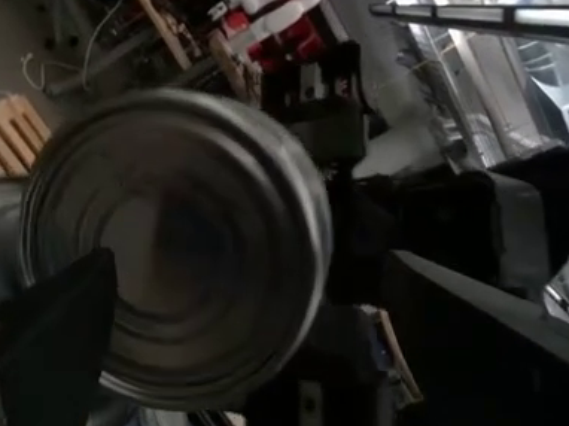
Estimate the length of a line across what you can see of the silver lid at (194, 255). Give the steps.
True size ≈ 7.4 cm
Edge pixels: (94, 109), (274, 371)
Apparent size = sqrt((274 - 94)^2 + (371 - 109)^2) = 318 px
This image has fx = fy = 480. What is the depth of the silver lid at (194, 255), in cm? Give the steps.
Distance from the camera = focal length * true size / apparent size = 480 * 7.4 / 318 = 11.2 cm
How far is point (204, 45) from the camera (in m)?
2.723
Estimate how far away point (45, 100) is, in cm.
282.1
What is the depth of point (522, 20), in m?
2.499
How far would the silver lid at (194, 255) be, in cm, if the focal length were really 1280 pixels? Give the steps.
Distance from the camera = focal length * true size / apparent size = 1280 * 7.4 / 318 = 29.8 cm
